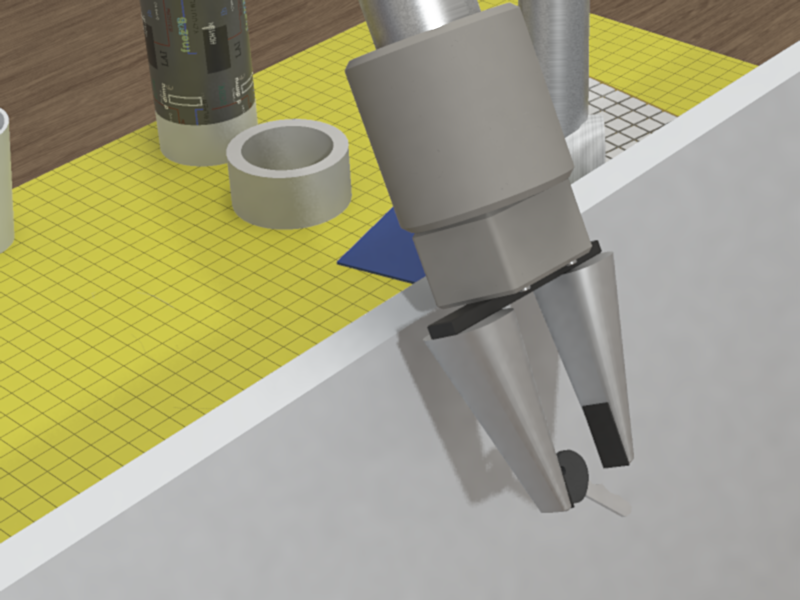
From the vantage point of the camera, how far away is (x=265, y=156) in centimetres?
136.4

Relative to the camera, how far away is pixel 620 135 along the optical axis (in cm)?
138.3

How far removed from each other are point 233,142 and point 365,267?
17.4cm

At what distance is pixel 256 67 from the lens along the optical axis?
11.097 feet

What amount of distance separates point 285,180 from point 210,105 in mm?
132

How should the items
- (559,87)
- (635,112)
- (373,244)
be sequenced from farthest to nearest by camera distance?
1. (635,112)
2. (373,244)
3. (559,87)

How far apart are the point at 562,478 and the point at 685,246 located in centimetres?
22.8

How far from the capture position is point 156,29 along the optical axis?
1.34 m

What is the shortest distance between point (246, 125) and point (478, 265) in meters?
0.80

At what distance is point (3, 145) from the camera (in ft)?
4.11

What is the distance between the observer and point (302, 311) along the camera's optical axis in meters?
1.21

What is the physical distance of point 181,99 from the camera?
137.0 centimetres

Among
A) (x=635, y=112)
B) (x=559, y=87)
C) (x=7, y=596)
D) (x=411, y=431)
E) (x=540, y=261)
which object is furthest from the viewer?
(x=635, y=112)

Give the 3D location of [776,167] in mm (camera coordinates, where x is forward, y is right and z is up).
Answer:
(882, 205, 72)

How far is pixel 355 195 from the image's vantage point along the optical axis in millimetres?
1351

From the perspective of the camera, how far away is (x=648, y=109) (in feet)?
4.66

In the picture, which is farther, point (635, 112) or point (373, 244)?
point (635, 112)

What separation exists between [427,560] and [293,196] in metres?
0.58

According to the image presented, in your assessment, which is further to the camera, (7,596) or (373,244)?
(373,244)

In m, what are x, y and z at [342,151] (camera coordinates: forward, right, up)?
(1.315, -0.047, 0.121)

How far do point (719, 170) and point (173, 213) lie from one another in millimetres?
615

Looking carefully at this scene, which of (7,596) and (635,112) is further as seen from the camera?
(635,112)

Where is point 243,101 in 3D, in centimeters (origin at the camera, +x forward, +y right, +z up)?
(139.0, -13.4, 17.0)
